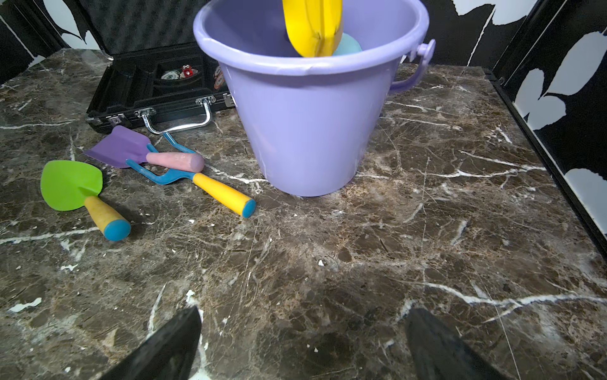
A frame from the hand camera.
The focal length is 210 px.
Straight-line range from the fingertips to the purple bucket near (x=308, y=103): 14 cm.
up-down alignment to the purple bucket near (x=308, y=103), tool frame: 7 cm up.
